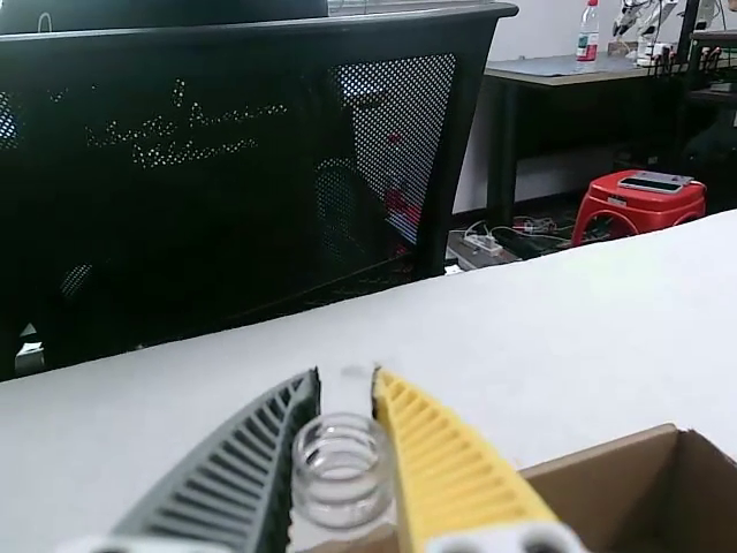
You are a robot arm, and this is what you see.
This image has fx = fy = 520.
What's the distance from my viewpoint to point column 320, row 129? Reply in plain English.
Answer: Roughly 41.9 centimeters from the viewpoint.
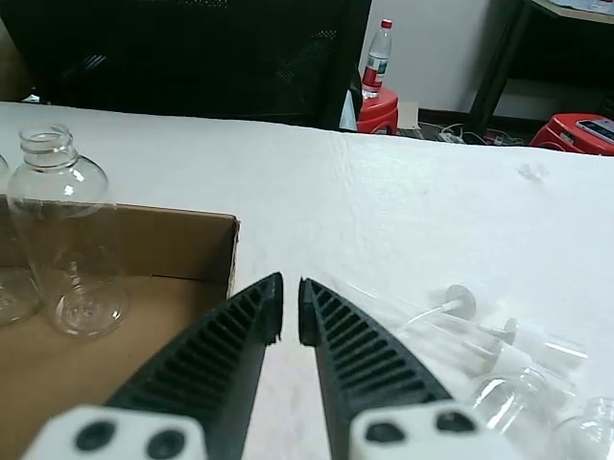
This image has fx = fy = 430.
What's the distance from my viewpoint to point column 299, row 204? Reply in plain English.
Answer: Roughly 39.2 centimeters from the viewpoint.
